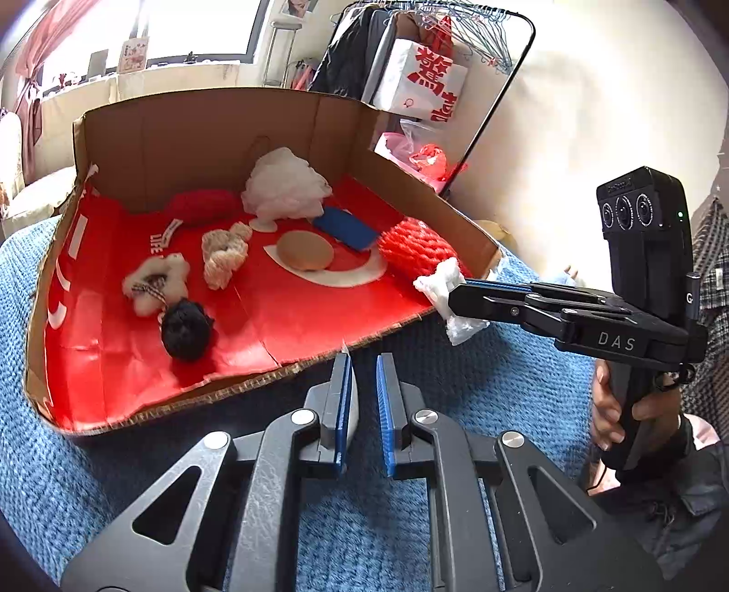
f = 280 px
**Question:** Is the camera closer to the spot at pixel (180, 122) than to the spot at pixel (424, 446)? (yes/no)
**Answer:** no

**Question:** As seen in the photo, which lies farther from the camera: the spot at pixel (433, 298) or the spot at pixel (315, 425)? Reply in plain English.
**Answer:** The spot at pixel (433, 298) is further.

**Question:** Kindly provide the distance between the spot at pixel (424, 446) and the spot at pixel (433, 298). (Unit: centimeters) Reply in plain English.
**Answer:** approx 10.4 centimeters

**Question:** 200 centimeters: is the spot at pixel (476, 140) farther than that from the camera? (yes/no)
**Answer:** no

